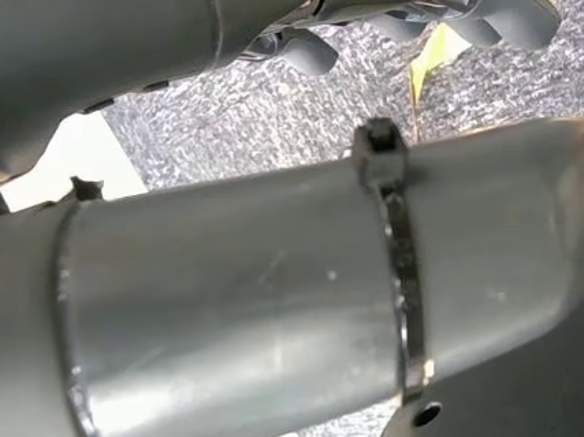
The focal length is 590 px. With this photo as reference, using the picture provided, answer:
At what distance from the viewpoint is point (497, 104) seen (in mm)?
613

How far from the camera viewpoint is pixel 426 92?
663 millimetres

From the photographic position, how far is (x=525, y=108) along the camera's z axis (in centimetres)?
59.2

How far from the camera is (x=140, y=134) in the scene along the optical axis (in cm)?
107.4

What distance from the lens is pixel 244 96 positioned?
86.6cm

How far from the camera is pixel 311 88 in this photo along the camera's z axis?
0.777m

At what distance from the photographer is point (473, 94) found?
62.5 cm

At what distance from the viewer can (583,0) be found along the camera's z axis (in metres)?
0.504
